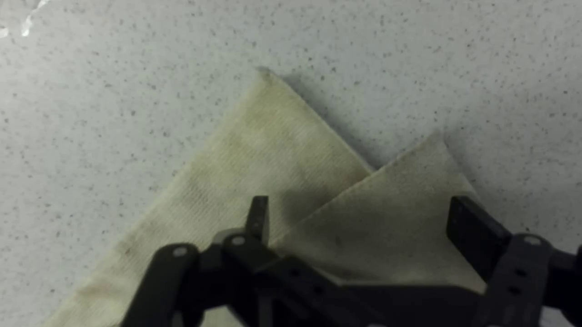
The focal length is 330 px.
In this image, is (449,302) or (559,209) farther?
(559,209)

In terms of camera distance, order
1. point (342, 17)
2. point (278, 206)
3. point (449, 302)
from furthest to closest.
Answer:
1. point (278, 206)
2. point (342, 17)
3. point (449, 302)

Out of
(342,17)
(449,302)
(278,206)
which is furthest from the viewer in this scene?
(278,206)

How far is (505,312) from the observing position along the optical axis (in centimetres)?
7.5

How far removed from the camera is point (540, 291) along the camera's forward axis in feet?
0.277

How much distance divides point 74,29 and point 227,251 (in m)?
0.131

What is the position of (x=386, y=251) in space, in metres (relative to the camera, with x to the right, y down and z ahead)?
(0.051, 0.047, 0.181)

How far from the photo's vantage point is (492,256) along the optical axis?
0.411 ft

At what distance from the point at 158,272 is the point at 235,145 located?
0.084 m

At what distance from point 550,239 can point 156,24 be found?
0.239 meters

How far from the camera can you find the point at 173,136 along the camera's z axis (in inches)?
6.72

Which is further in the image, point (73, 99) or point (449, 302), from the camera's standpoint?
point (73, 99)

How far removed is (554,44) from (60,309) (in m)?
0.299

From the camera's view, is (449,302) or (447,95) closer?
(449,302)

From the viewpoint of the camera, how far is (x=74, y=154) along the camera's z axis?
0.172 metres

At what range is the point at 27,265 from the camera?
0.190 meters

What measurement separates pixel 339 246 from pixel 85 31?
0.165 m

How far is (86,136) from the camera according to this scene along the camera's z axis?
0.558ft

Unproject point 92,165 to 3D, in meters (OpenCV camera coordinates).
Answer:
(-0.104, 0.001, 0.174)

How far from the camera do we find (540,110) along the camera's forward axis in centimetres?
17.2

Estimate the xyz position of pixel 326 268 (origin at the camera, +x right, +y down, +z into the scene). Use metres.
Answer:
(0.019, 0.058, 0.183)

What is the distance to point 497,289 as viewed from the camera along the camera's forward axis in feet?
0.278
